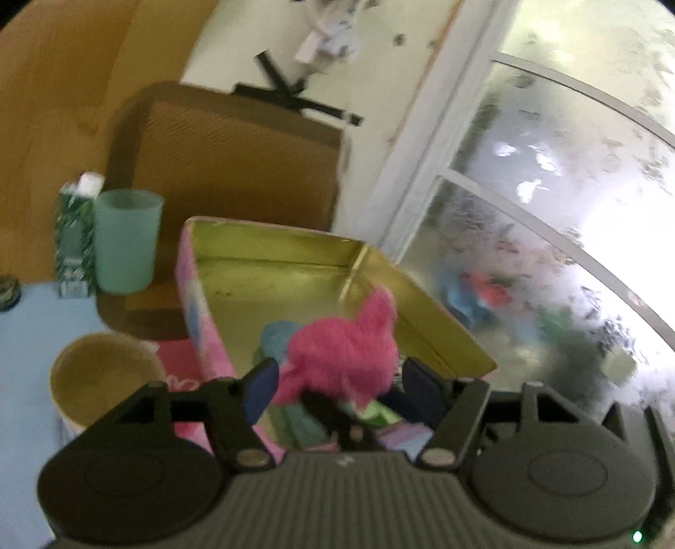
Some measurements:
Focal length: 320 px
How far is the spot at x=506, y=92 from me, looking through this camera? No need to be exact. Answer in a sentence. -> The spot at x=506, y=92 is at a depth of 17 inches.
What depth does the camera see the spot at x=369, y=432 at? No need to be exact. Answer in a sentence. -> As far as I can tell, the spot at x=369, y=432 is 6 inches from the camera.
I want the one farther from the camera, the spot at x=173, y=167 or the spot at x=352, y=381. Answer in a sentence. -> Of the spot at x=173, y=167 and the spot at x=352, y=381, the one with the larger depth is the spot at x=173, y=167.
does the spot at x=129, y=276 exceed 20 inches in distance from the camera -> no
